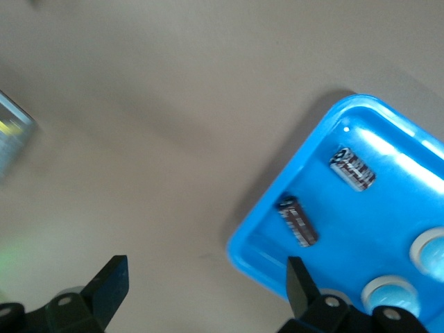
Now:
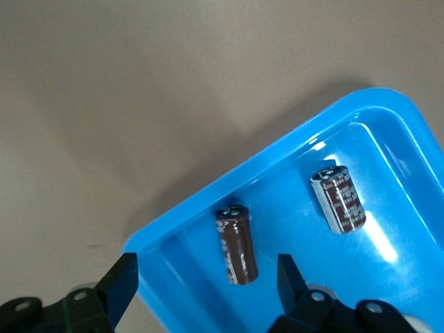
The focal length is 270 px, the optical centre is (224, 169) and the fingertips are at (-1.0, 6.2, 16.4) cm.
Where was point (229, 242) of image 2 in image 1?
[293, 221]
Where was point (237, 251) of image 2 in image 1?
[299, 225]
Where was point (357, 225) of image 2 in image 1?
[371, 181]
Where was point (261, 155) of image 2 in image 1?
[292, 162]
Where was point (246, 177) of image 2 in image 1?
[288, 177]
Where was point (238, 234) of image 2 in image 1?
[296, 214]
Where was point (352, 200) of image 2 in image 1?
[361, 167]
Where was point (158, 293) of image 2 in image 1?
[260, 270]
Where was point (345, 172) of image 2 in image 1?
[348, 152]
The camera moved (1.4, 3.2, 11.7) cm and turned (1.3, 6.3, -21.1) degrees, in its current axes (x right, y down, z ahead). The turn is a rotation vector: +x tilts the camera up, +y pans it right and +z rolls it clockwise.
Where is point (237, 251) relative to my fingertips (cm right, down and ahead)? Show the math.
Match in image 1: (299, 225)
Lens distortion: small
Corrected for the turn = (299, 225) rotated by (-1.3, -6.3, 21.1) degrees = (243, 248)
Disparity in x = 243 - 237 = 6 px, too small to triangulate
Depth: about 21.9 cm
Right of the camera = (x - centre x) * depth / focal length = (237 - 224) * 21.9 / 270 = 1.1 cm
Down from the camera = (y - centre y) * depth / focal length = (251 - 169) * 21.9 / 270 = 6.7 cm
From the fingertips = (right, down, depth) - fingertips = (1.1, 6.7, 21.9) - (-1.0, 6.2, 16.4) = (2.1, 0.5, 5.5) cm
Would closing now pinch that exact spot? no
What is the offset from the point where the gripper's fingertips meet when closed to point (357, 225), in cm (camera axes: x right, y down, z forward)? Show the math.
Match in image 1: (371, 181)
Lens distortion: small
Corrected for the turn = (371, 181) rotated by (-1.3, -6.3, 21.1) degrees = (321, 231)
Disparity in x = 321 - 357 = -36 px
Pixels from centre = 321 - 224 = 97 px
Depth = (focal length * move right - pixels from centre * move ahead) / disparity = (270 * 1.4 - 97 * 11.7) / (-36) = (378 - 1134.9) / (-36) = -756.9 / (-36) = 21.0 cm
Right of the camera = (x - centre x) * depth / focal length = (357 - 224) * 21.0 / 270 = 10.3 cm
Down from the camera = (y - centre y) * depth / focal length = (225 - 169) * 21.0 / 270 = 4.4 cm
From the fingertips = (right, down, depth) - fingertips = (10.3, 4.4, 21.0) - (-1.0, 6.2, 16.4) = (11.3, -1.8, 4.6) cm
Would closing now pinch that exact spot? no
